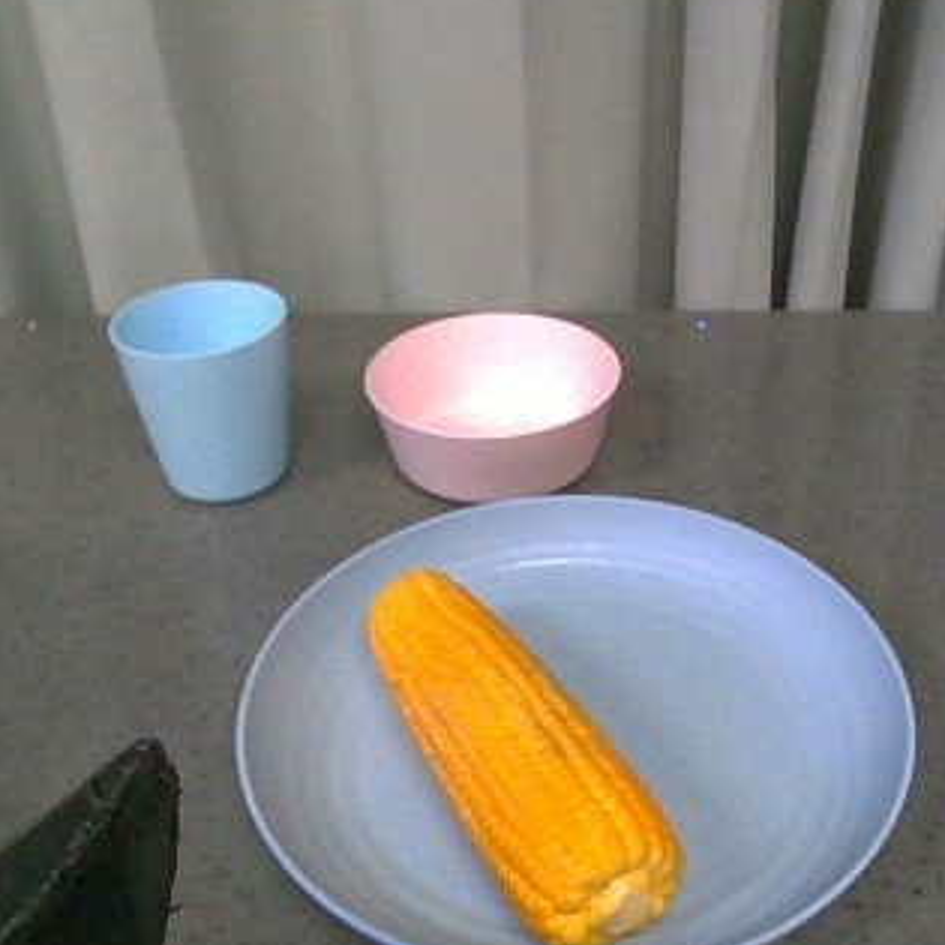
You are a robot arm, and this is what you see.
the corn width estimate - 1.9 inches
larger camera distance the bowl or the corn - the bowl
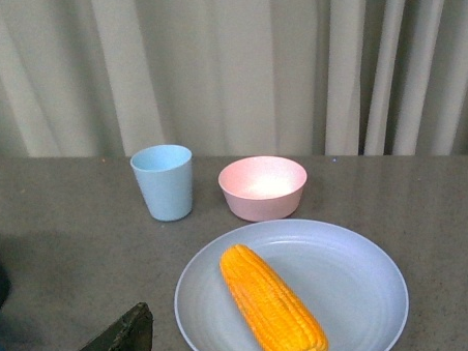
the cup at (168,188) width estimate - 2.6 inches
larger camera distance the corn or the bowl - the bowl
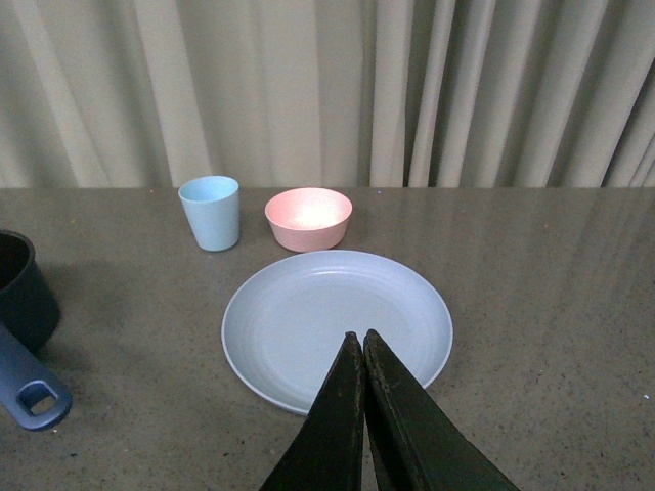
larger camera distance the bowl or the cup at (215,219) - the bowl
